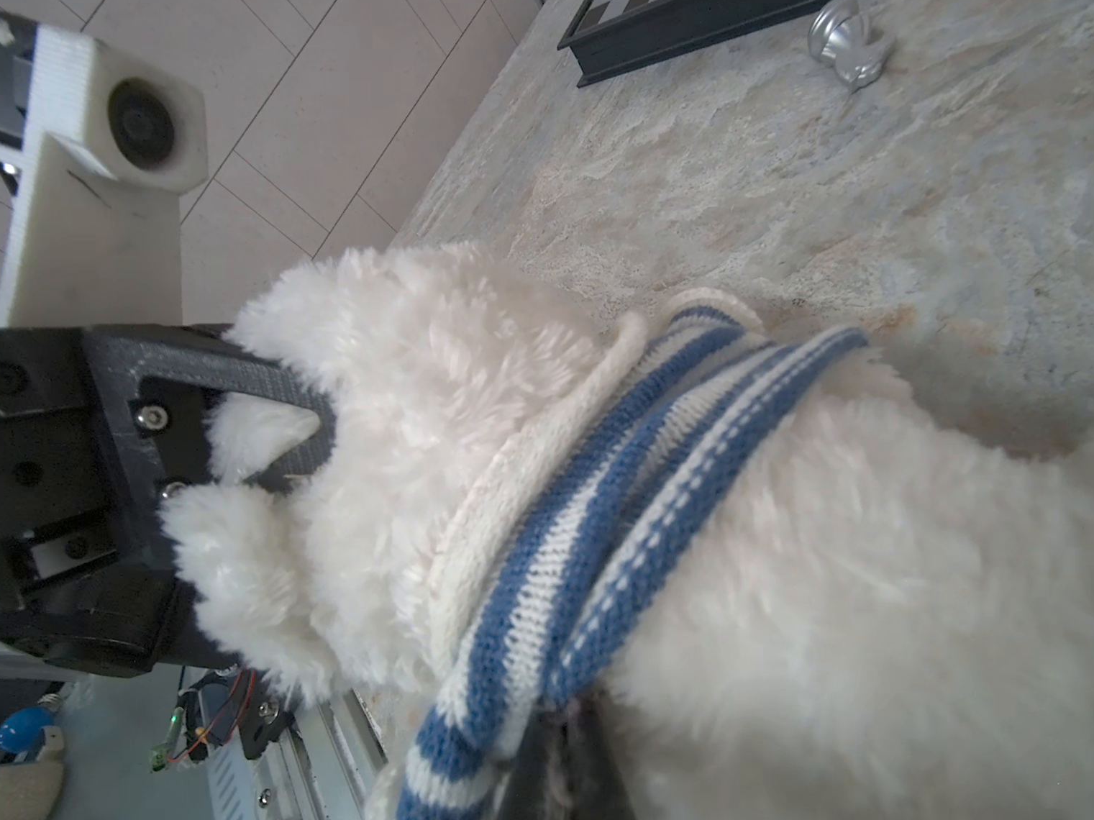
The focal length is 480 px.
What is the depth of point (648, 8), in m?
0.39
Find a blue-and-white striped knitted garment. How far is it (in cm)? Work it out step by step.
Location: (606, 473)
Edge pixels: (531, 506), (651, 602)
Apparent span = √((651 − 531)² + (602 − 506)²) = 154 px
Real span ≈ 2.9 cm
Distance from the camera = focal length × real span ÷ apparent span = 480 × 2.9 ÷ 154 = 9.0 cm
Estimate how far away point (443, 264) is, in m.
0.12
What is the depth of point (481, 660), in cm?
8.9
